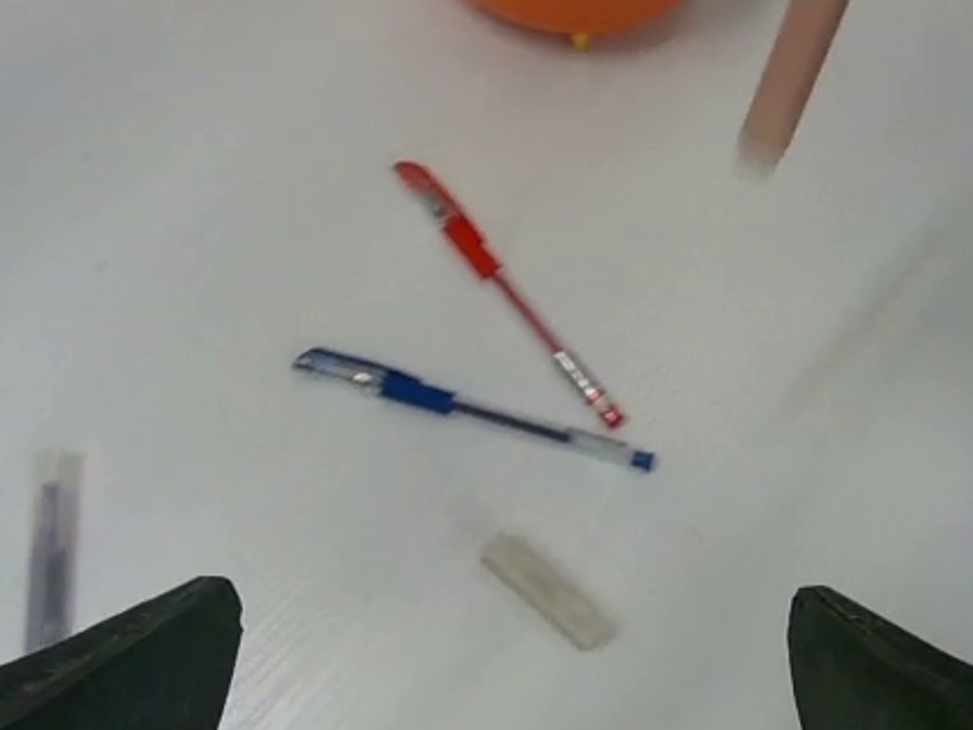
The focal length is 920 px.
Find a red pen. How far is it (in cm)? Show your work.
Position in the image: (414, 173)
Endpoints: (405, 162), (616, 426)
Size in pixels = sqrt((616 - 405)^2 + (426 - 162)^2) = 338 px
Actual size: about 14.8 cm
Distance from the camera = focal length * actual size / size in pixels = 920 * 14.8 / 338 = 40.3 cm
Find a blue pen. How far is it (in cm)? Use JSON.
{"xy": [367, 376], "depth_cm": 36.6}
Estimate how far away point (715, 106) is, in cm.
42.0
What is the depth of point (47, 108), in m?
0.39
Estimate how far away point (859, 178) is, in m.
0.42
